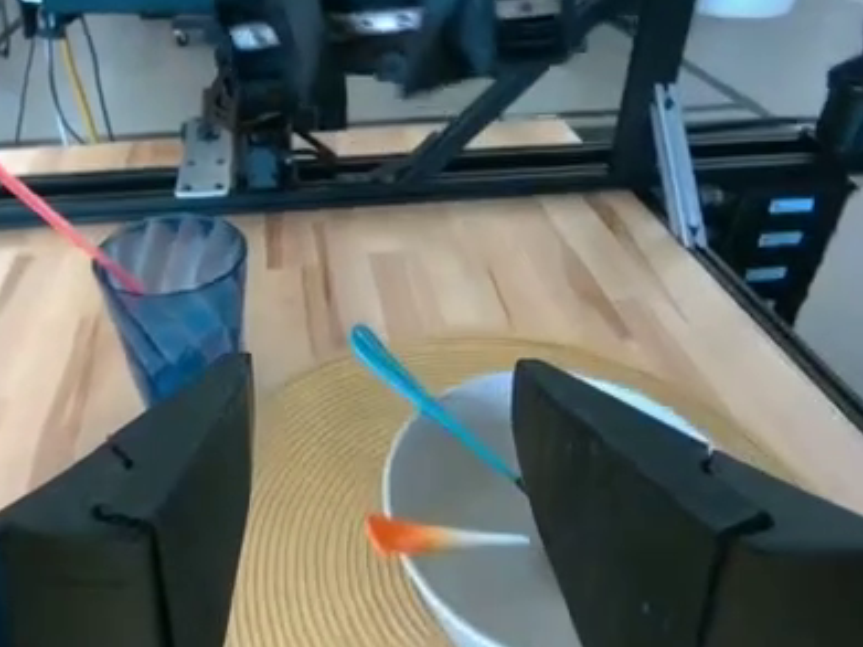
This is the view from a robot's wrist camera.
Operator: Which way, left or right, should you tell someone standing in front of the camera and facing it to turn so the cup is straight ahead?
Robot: Right.
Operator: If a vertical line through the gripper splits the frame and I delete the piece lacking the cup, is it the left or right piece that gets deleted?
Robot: Right.
